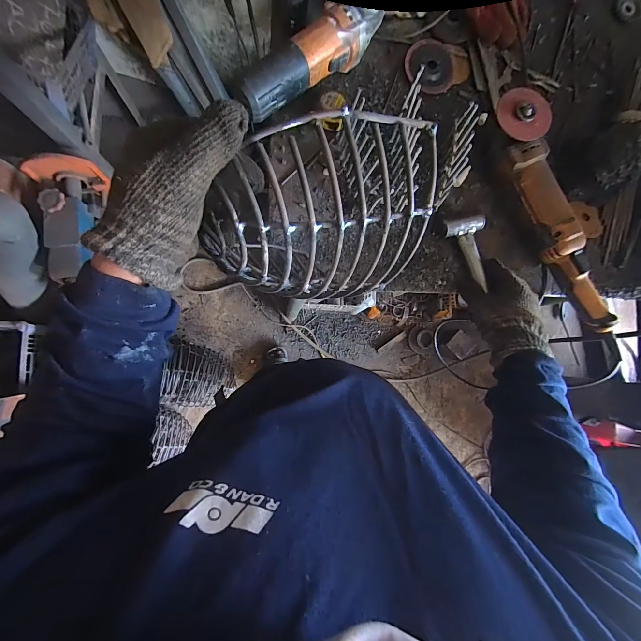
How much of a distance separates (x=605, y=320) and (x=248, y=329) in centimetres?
114.2

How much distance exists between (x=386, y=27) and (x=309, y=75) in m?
0.20

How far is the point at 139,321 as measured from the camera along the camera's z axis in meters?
0.24

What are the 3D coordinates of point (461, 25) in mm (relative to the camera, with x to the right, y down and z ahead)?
(240, -502, 519)

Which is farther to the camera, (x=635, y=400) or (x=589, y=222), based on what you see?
(x=635, y=400)

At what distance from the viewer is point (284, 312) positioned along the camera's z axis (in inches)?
49.46

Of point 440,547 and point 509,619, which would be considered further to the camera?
point 440,547

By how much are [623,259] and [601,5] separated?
0.49m

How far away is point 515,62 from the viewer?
524 millimetres

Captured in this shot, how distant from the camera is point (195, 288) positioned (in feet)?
4.35

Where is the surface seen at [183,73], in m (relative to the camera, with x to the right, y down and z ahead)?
(-0.422, -0.763, 0.941)

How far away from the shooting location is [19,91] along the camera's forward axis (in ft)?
2.38

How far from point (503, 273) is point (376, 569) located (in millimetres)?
434

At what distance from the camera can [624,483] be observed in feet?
3.63

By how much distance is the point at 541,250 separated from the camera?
18.74 inches

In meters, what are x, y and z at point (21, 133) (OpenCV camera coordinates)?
(-0.970, -0.607, 0.988)

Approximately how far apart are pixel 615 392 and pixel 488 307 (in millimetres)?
1480

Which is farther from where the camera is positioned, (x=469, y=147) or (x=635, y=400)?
(x=635, y=400)

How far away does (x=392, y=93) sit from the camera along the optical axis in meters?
0.51

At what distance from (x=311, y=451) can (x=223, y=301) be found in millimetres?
1182

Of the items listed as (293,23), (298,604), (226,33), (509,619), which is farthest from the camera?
(226,33)

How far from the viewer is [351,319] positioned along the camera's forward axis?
4.455ft

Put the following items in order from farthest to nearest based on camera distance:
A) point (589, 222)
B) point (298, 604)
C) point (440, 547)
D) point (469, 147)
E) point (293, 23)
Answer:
point (589, 222)
point (293, 23)
point (469, 147)
point (440, 547)
point (298, 604)
